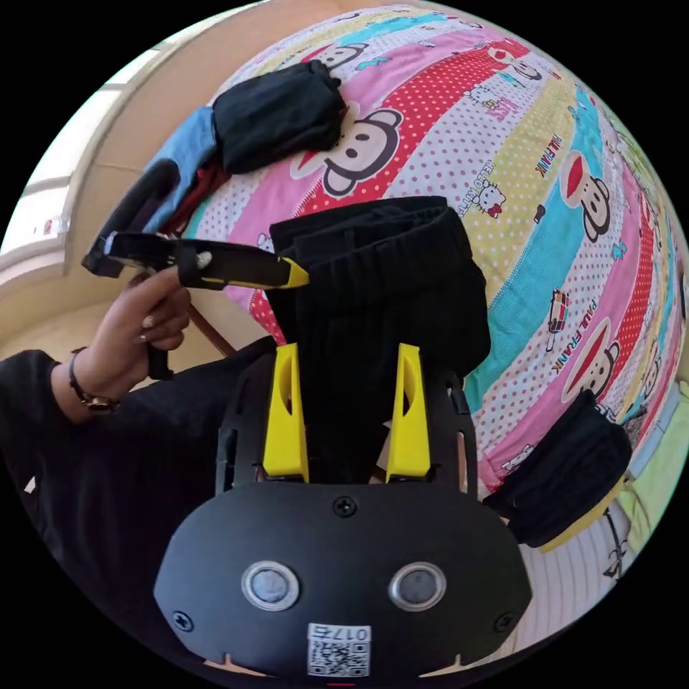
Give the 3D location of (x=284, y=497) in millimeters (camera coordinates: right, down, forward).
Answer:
(-17, 40, 45)

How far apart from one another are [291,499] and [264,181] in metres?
0.472

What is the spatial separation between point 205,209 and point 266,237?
0.731ft

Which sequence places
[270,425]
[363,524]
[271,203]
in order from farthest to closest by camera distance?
[271,203]
[270,425]
[363,524]

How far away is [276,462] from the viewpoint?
60 mm

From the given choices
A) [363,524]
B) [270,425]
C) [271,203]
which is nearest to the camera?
[363,524]

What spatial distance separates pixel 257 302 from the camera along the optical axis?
13.84 inches

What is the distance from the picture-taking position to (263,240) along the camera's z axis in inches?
12.72

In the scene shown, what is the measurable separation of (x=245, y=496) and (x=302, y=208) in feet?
1.235

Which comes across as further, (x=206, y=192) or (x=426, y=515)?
(x=206, y=192)

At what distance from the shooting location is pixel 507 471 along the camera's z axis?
0.975ft

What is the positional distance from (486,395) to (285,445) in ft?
1.134

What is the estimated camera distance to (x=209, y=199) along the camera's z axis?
32.5cm

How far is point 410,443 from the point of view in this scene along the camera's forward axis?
2.62 inches

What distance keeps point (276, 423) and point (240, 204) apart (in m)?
0.451

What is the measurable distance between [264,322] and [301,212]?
0.210 metres

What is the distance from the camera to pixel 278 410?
0.078 meters

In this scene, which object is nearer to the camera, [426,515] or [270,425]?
[426,515]

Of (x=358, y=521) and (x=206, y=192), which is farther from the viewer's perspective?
(x=206, y=192)

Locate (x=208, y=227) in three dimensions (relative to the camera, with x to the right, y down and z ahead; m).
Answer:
(-0.314, -0.282, 0.347)

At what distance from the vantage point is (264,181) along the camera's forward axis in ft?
0.966

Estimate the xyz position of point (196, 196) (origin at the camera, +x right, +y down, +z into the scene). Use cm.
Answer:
(-34.0, -35.2, 29.9)

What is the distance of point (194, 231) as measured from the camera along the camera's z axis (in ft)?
1.179
